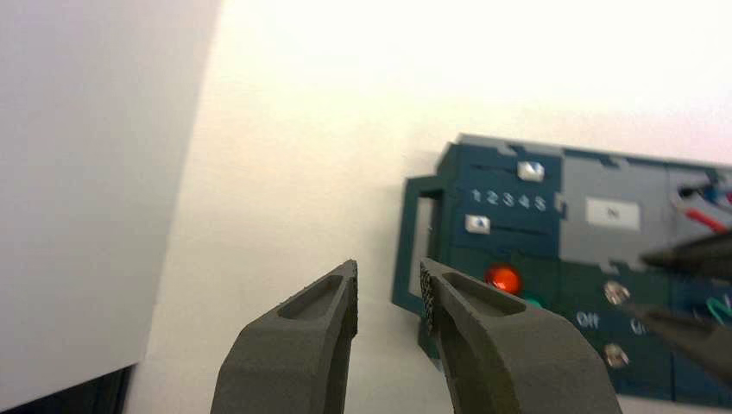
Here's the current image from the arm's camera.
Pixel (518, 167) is 3in above the table.
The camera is 17in above the table.
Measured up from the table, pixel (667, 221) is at 3in.
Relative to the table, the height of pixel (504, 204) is 3in.
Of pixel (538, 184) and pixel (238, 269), pixel (538, 184) is higher.
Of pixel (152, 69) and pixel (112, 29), pixel (112, 29) is higher.
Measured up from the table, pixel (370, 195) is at 0in.
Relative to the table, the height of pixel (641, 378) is 3in.
